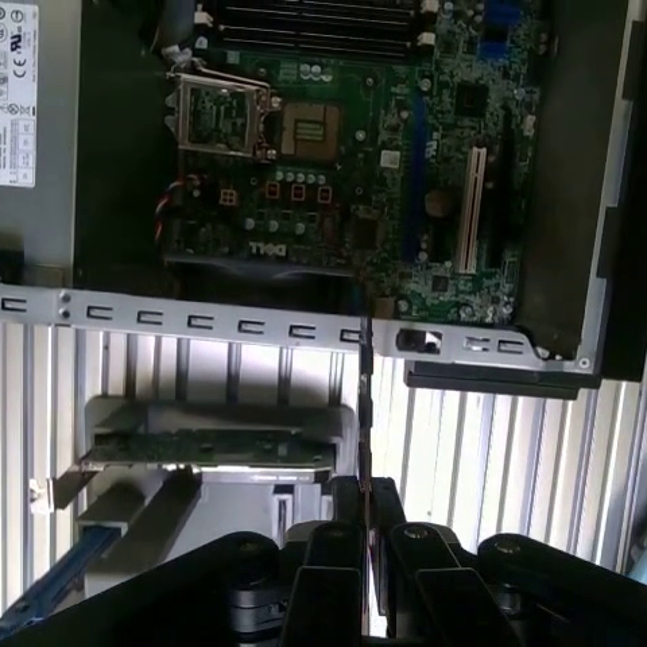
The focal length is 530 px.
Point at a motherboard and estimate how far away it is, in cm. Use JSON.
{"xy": [357, 135], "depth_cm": 36.9}
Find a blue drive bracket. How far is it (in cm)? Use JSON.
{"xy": [51, 587], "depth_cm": 31.5}
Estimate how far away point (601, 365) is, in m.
0.235
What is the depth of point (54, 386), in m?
0.405
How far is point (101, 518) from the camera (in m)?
0.382
